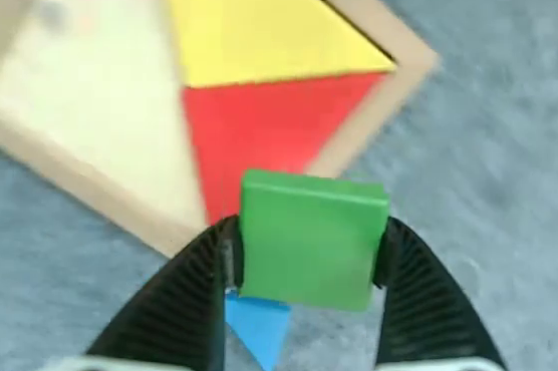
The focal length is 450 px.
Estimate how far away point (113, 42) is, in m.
0.152
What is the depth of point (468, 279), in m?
0.188
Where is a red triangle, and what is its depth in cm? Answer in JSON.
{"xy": [272, 131], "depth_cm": 15.6}
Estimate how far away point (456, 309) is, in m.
0.090
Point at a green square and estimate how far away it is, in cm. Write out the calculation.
Location: (312, 241)
Edge pixels: (240, 232), (378, 249)
Size in the image = sqrt((378 - 240)^2 + (249 - 232)^2) = 139 px
True size ≈ 3.7 cm
Distance from the camera = focal length * true size / size in the image = 450 * 3.7 / 139 = 12.0 cm
